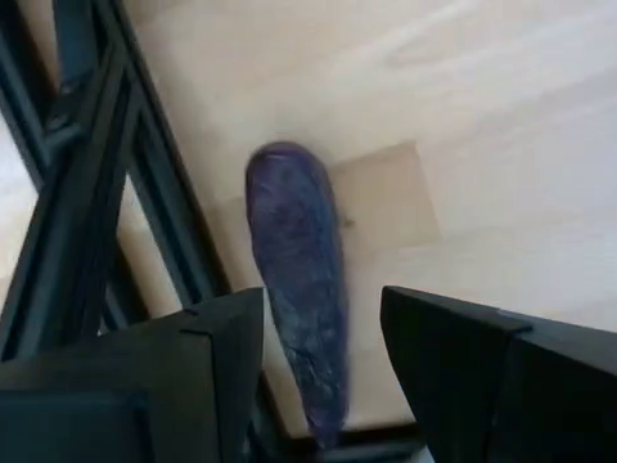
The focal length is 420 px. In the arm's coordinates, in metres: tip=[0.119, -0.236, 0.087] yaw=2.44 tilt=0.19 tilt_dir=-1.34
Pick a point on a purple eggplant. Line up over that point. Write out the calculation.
Purple eggplant: at (293, 284)
Going straight down, the gripper lands at: (329, 236)
Gap right in the picture ≈ -0.016 m
Gap up in the picture ≈ -0.024 m
Picture right, in the arm's axes = (cos(yaw), sin(yaw)) = (cos(2.44), sin(2.44)) = (-0.764, 0.645)
Picture up, in the arm's axes = (-sin(yaw), cos(yaw)) = (-0.645, -0.764)
Move = gap right · picture right + gap up · picture up = -0.016 · (-0.764, 0.645) + (-0.024) · (-0.645, -0.764) = (0.028, 0.008) m
New position = tip + move = (0.119, -0.236) + (0.028, 0.008) = (0.147, -0.228) m
Length of the move = √(0.028² + 0.008²) = 0.029 m
Lined up before moving (within 0.02 m)? 0.029 ≥ 0.02, so no
